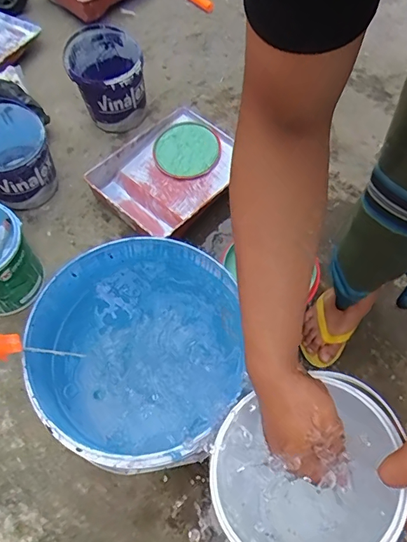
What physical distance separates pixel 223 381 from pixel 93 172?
2.342 feet

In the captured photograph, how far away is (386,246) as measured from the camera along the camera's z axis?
699 mm

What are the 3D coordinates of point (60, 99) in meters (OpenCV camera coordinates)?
(-0.414, -0.494, 1.244)

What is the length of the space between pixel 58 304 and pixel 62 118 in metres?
0.785

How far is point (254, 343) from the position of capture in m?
0.393

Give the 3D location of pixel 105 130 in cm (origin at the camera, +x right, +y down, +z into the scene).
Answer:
(-28.1, -40.2, 123.2)

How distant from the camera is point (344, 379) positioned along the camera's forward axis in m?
0.450

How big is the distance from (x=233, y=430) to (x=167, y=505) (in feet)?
1.514

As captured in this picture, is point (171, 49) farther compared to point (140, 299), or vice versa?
point (171, 49)

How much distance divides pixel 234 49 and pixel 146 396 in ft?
3.704

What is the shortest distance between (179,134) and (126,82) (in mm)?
181

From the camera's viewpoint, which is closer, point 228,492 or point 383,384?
point 228,492

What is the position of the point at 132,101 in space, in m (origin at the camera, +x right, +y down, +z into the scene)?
(-0.186, -0.446, 1.131)

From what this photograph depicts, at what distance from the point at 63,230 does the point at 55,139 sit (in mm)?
284

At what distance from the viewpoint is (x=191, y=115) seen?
117.8 cm

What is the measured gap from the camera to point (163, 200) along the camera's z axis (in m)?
1.107

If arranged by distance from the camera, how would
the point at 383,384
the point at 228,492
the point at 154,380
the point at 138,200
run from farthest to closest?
the point at 138,200 → the point at 383,384 → the point at 154,380 → the point at 228,492

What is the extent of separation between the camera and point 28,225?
1073 millimetres

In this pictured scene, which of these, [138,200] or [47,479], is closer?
[47,479]

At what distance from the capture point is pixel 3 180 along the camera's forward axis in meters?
0.989

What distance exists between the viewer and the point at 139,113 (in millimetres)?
1209

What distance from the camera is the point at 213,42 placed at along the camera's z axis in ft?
4.381

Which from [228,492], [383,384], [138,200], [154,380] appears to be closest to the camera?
[228,492]
